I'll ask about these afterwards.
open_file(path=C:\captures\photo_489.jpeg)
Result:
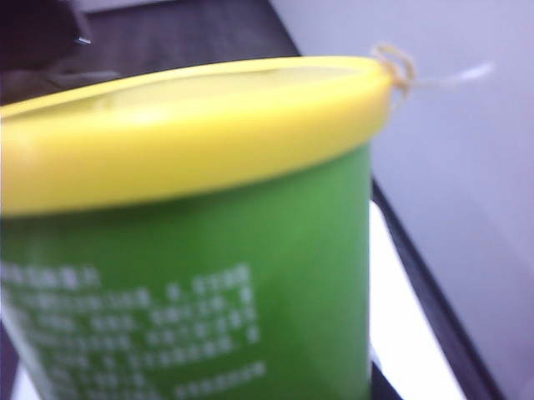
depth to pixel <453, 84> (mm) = 811
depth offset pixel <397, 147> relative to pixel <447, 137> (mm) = 292
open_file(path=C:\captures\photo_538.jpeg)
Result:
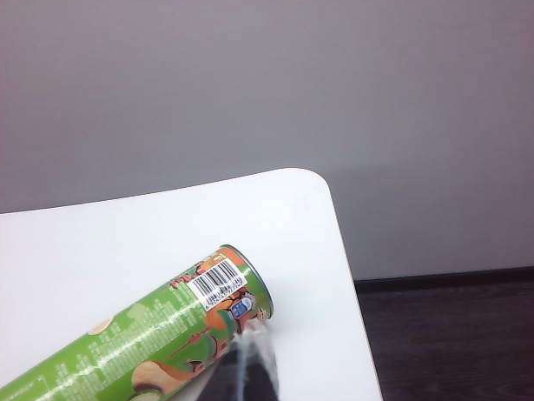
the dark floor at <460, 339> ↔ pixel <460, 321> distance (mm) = 55
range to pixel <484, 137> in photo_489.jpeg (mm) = 766
